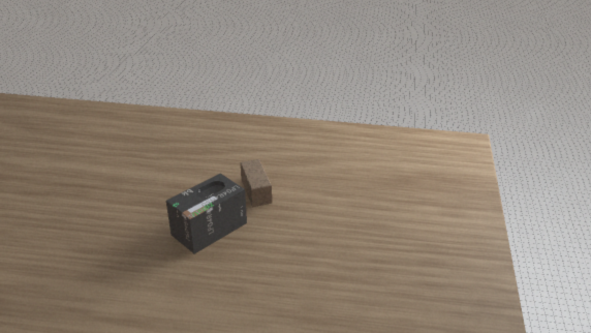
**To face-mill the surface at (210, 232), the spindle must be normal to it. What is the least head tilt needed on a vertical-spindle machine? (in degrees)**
90°

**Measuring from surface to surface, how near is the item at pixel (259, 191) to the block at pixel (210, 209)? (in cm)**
2 cm

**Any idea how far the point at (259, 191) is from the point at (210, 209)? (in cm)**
7 cm

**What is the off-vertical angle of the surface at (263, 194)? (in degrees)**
0°

